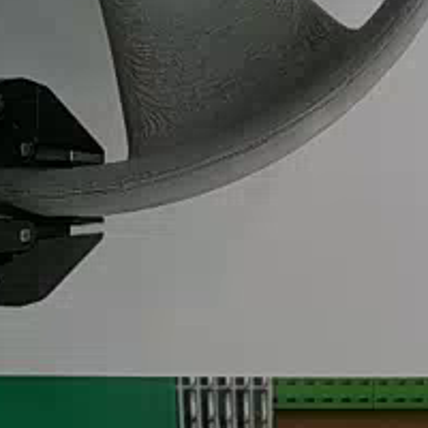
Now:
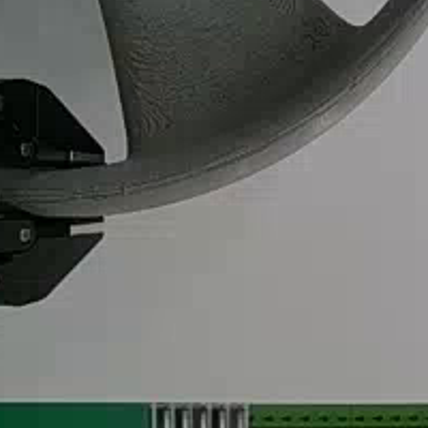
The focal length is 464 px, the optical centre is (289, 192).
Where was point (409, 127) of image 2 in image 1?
[409, 113]
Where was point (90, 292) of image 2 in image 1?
[105, 280]
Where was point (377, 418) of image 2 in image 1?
[400, 399]
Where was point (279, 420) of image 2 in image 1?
[302, 401]
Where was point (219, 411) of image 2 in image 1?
[243, 393]
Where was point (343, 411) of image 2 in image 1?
[365, 392]
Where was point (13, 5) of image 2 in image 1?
[22, 9]
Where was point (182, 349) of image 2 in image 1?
[194, 333]
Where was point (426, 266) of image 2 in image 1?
out of view
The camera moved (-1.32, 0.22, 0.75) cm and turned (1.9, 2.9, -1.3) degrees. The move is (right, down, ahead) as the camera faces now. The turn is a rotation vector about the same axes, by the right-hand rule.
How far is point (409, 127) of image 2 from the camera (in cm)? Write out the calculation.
In image 1: (409, 113)
Lens distortion: small
With the camera's turn undone = (409, 113) rotated by (-1.9, -2.9, 1.3) degrees = (385, 132)
Shift in x = 385 - 409 = -24 px
Pixels from centre = 385 - 289 = 96 px
Depth = (focal length × move right - pixels from centre × move ahead) / shift = (464 × (-1.32) - 96 × 0.75) / (-24) = (-612.48 - 72) / (-24) = -684.48 / (-24) = 28.5 cm
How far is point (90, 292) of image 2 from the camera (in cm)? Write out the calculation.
In image 1: (105, 280)
Lens distortion: small
With the camera's turn undone = (105, 280) rotated by (-1.9, -2.9, 1.3) degrees = (74, 294)
Shift in x = 74 - 90 = -16 px
Pixels from centre = 74 - 289 = -215 px
Depth = (focal length × move right - pixels from centre × move ahead) / shift = (464 × (-1.32) - (-215) × 0.75) / (-16) = (-612.48 - (-161.25)) / (-16) = -451.23 / (-16) = 28.2 cm
